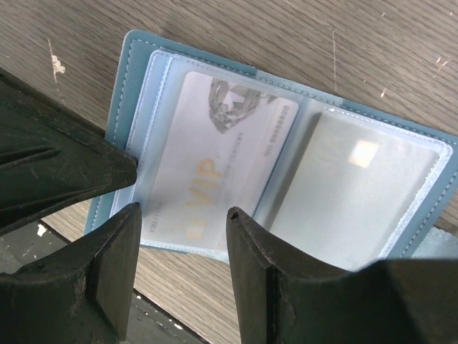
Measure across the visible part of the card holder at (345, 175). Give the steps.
Real size: about 15.2 cm
Edges: (107, 130), (442, 209)
Apparent size = sqrt((442 - 107)^2 + (209 - 130)^2) = 344 px
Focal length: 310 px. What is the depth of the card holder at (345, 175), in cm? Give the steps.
Distance = focal length * real size / apparent size = 310 * 15.2 / 344 = 13.7 cm
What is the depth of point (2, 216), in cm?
11.3
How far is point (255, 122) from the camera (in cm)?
13.4
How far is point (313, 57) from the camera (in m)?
0.138
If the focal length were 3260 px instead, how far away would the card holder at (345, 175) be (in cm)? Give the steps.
Distance = focal length * real size / apparent size = 3260 * 15.2 / 344 = 144.0 cm
